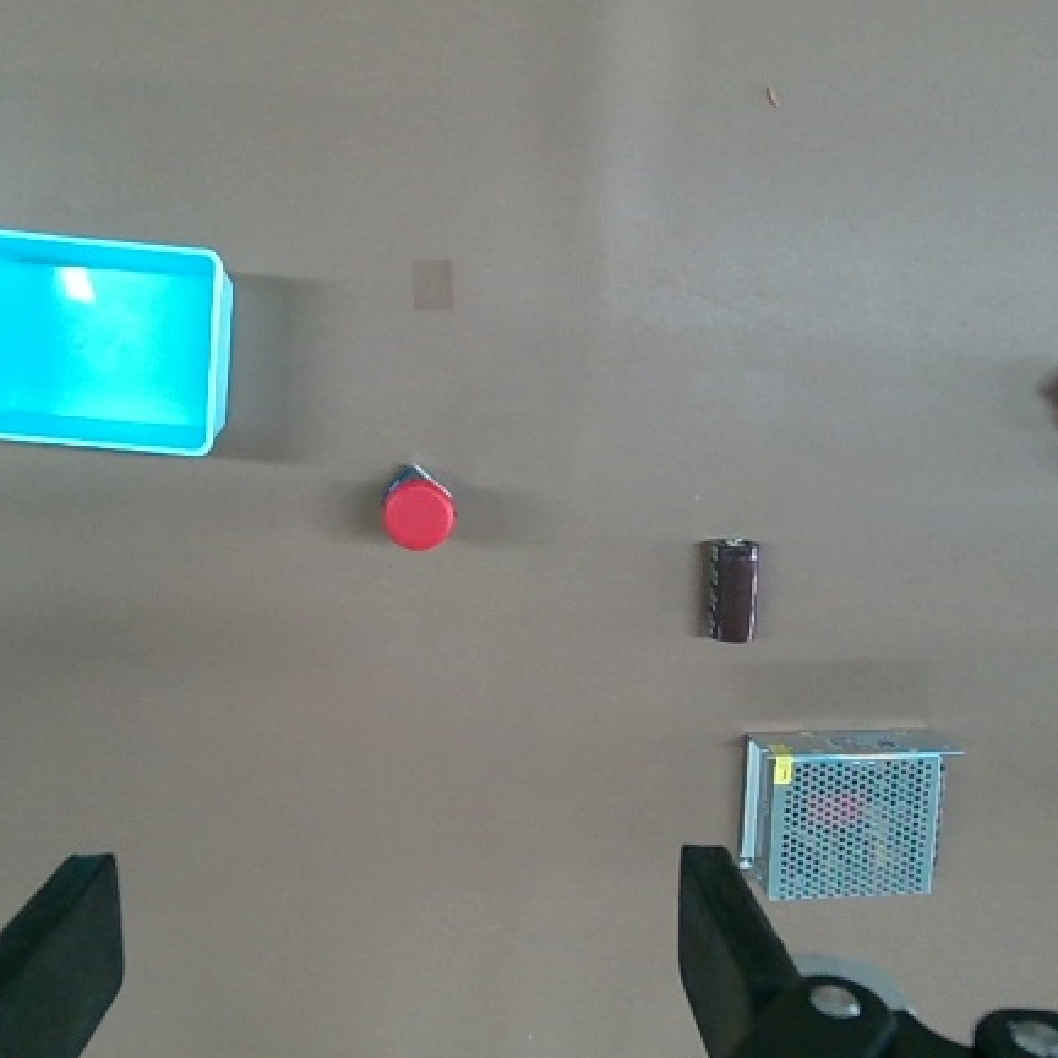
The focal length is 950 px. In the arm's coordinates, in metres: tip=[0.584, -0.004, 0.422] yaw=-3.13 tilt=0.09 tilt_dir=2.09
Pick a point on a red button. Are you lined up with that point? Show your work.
Red button: at (417, 510)
Spot straight below the gripper: (417, 521)
Error right in the image ≈ 0.000 m
Error up in the image ≈ 0.005 m
Image right, in the arm's axes = (cos(yaw), sin(yaw)) = (cos(-3.13), sin(-3.13)) = (-1.000, -0.012)
Image up, in the arm's axes = (-sin(yaw), cos(yaw)) = (0.012, -1.000)
Move = error right × image right + error up × image up = 0.000 × (-1.000, -0.012) + 0.005 × (0.012, -1.000) = (0.000, -0.005) m
Target = tip + move = (0.584, -0.004) + (0.000, -0.005) = (0.584, -0.009) m
Distance to move = √(0.000² + (-0.005)²) = 0.005 m
Lined up (within 0.02 m)? 0.005 < 0.02, so yes
